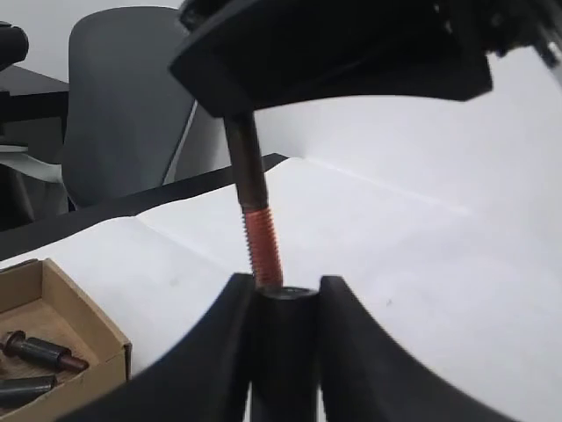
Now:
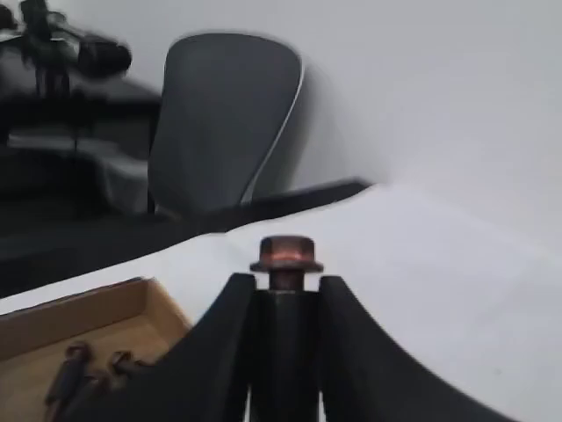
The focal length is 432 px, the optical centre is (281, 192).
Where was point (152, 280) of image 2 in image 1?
[46, 261]
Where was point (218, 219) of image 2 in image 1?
[128, 202]
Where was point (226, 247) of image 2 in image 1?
[135, 227]
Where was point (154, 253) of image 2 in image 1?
[56, 240]
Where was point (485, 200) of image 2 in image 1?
[388, 162]
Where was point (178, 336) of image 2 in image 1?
[77, 312]
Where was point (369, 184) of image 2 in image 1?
[283, 159]
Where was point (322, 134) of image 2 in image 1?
hidden
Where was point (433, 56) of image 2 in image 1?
hidden
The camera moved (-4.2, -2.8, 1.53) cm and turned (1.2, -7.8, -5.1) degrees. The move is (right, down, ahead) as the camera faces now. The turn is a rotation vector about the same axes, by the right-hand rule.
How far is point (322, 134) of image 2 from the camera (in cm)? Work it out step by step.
Same point in image 1: hidden, so can't triangulate
Estimated depth ≈ 94.2 cm
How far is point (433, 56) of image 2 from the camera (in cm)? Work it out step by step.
Same point in image 1: hidden, so can't triangulate
Estimated depth ≈ 74.0 cm
